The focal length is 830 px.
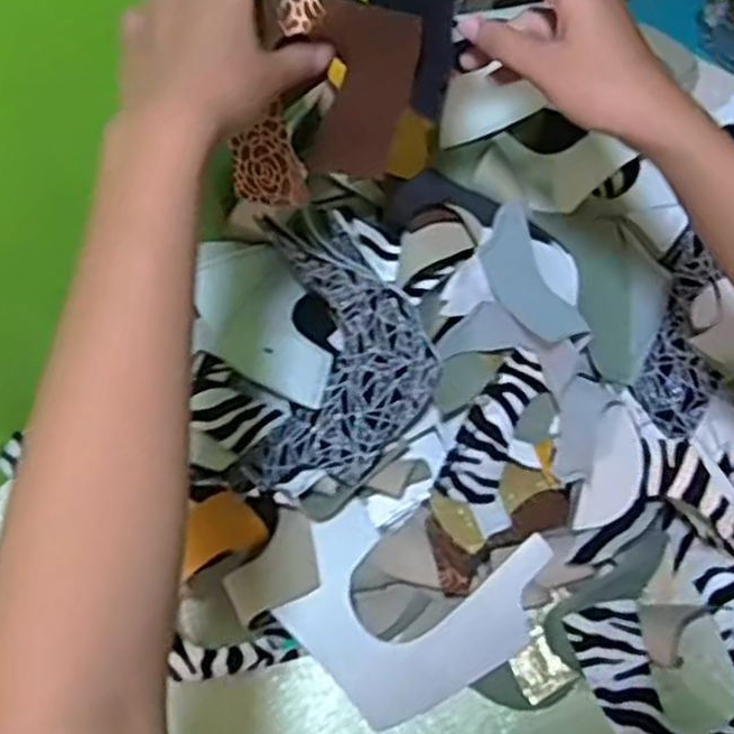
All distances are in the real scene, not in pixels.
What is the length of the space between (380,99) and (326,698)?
43.3cm

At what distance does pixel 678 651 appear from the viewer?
642 millimetres

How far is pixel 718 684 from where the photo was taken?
0.627 meters

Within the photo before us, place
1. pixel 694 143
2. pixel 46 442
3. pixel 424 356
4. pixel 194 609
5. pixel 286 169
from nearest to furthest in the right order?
pixel 46 442
pixel 694 143
pixel 286 169
pixel 424 356
pixel 194 609

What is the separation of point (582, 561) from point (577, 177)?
0.925 feet

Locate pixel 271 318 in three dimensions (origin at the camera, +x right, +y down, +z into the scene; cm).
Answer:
(-7.3, -3.9, 65.0)

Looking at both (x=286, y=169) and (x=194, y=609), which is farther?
(x=194, y=609)

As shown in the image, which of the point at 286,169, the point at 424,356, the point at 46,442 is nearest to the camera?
the point at 46,442

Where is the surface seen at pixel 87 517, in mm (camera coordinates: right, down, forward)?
(-86, 45, 275)

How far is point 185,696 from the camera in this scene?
0.653 m

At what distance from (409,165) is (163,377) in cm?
42.0

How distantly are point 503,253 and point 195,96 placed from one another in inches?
11.79

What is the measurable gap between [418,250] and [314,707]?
33.9 cm

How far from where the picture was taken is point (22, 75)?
1.559ft

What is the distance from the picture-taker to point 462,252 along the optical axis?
60.7 cm

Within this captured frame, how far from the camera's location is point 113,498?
27.9 centimetres

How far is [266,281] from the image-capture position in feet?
2.178

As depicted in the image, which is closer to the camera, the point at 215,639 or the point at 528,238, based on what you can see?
the point at 528,238

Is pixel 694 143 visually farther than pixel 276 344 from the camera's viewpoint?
No

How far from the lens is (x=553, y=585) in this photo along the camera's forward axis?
0.631 meters

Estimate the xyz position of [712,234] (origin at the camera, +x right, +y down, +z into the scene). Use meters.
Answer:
(0.165, -0.063, 0.384)

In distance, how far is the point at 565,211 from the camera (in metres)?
0.624

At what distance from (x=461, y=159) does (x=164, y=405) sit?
424 mm
